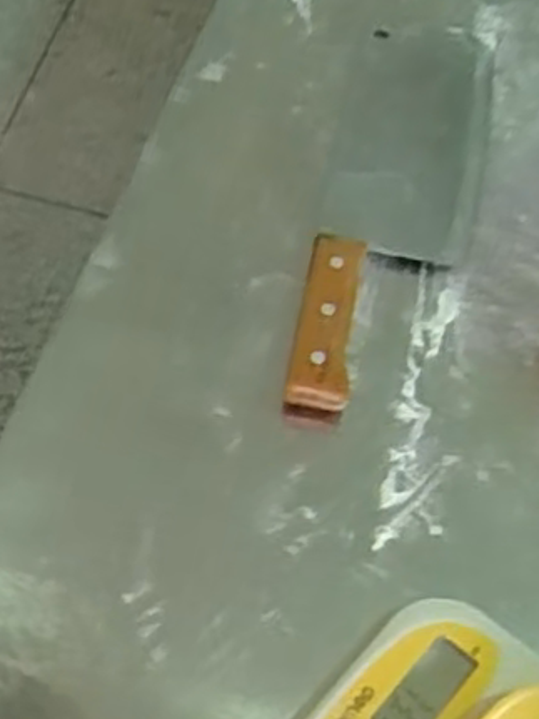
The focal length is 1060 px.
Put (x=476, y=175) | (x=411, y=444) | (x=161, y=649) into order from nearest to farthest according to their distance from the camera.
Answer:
(x=161, y=649) → (x=411, y=444) → (x=476, y=175)

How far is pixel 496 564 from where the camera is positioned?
503 mm

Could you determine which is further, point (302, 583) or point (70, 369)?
point (70, 369)

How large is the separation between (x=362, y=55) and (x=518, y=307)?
0.651 ft

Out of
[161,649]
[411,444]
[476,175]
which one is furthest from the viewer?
[476,175]

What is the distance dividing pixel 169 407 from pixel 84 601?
0.109 meters

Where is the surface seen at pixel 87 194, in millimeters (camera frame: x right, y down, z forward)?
(-260, -235, 1523)

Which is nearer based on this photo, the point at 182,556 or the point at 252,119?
the point at 182,556

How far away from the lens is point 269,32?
0.676 meters

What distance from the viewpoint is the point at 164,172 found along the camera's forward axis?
615 millimetres

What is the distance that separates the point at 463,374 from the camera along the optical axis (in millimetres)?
558

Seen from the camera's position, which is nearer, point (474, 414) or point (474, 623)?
point (474, 623)

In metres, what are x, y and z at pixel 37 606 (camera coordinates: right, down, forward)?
(-0.109, 0.117, 0.487)

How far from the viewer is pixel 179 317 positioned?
22.48 inches

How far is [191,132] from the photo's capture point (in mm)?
635

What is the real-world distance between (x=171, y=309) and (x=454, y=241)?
159mm

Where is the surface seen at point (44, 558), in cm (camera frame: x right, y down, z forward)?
(-10.9, 9.6, 50.1)

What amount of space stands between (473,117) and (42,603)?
0.373 meters

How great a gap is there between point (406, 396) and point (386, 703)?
162 millimetres

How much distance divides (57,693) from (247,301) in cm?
22.9

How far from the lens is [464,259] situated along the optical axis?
59.0 cm

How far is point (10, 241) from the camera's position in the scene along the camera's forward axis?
1500 mm

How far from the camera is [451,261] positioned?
1.930 feet
